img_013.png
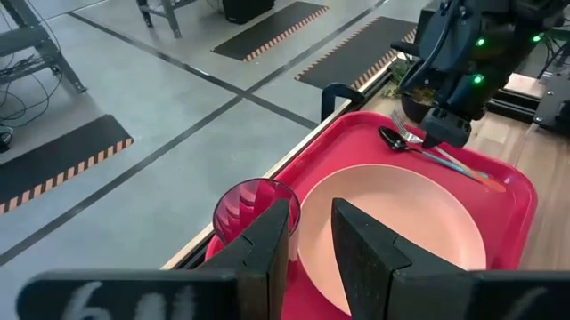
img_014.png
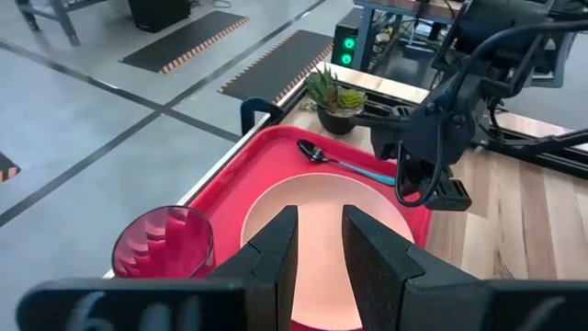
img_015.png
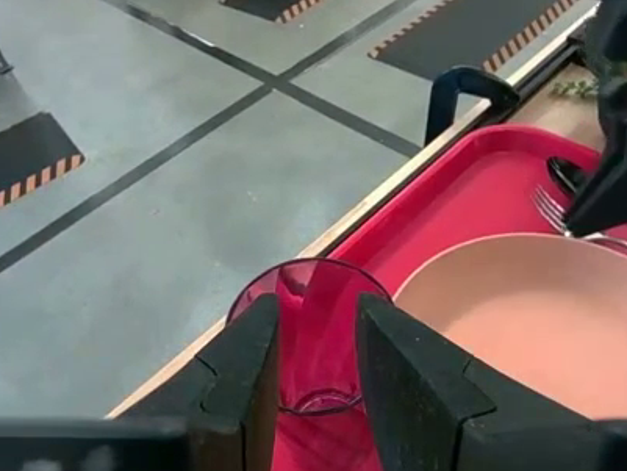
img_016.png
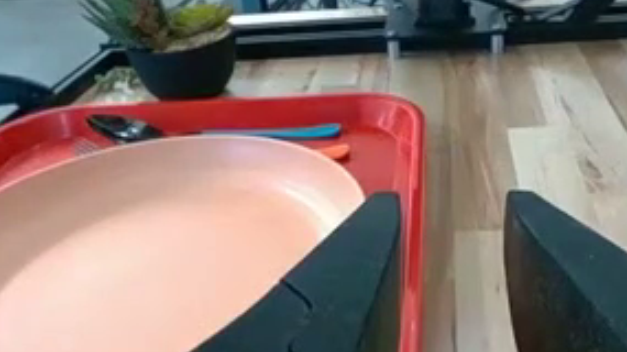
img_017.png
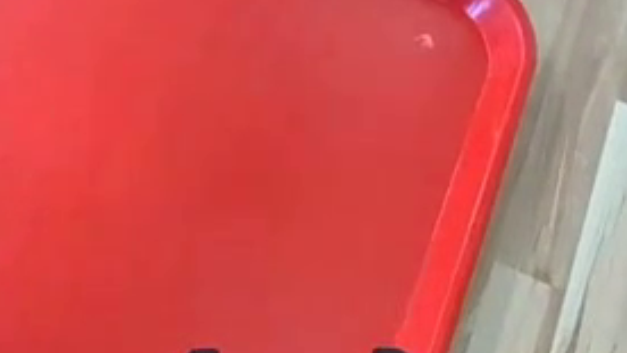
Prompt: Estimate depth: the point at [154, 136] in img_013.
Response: 2.03 metres

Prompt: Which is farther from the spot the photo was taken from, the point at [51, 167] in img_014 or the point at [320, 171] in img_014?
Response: the point at [51, 167] in img_014

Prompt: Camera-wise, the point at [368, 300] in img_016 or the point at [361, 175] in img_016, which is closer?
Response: the point at [368, 300] in img_016

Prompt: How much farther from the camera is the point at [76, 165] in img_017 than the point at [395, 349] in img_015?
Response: 0.32 metres

